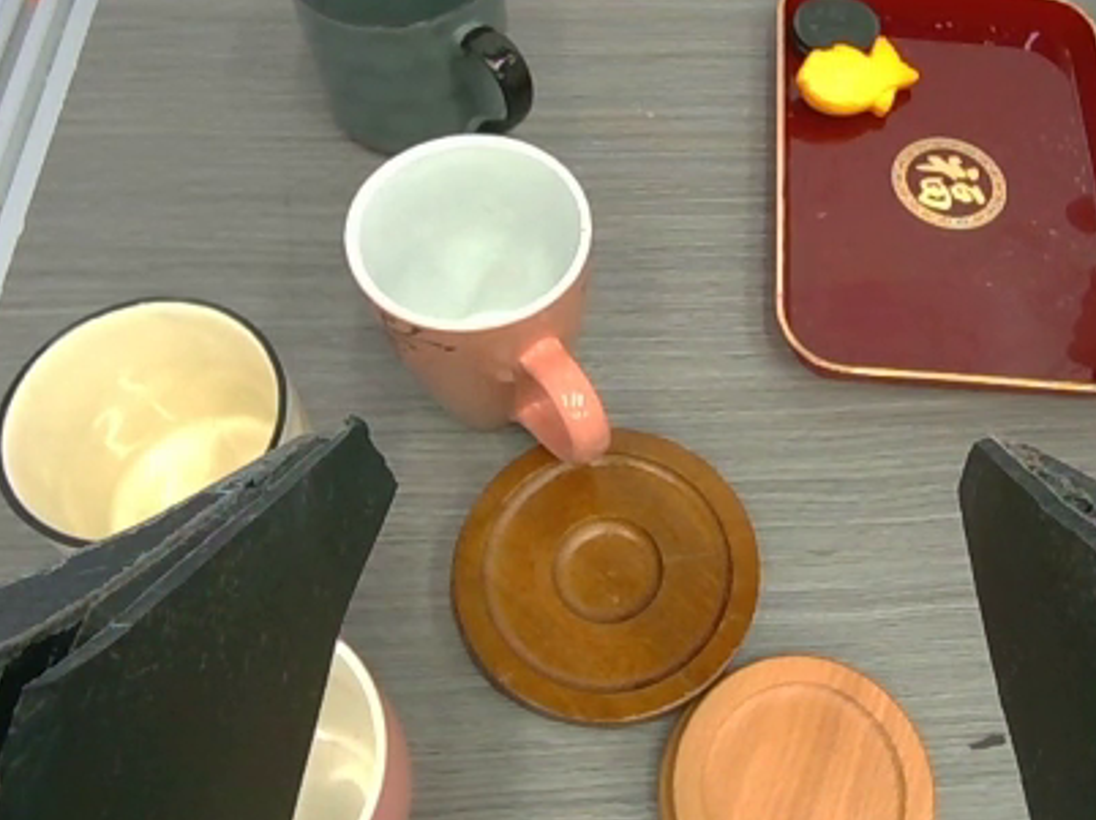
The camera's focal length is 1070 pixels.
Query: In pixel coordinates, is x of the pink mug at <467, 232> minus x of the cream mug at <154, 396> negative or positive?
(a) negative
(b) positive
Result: b
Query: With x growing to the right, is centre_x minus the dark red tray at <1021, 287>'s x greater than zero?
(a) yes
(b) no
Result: b
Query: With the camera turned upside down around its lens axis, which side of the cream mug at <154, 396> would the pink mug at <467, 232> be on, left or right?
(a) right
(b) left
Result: b
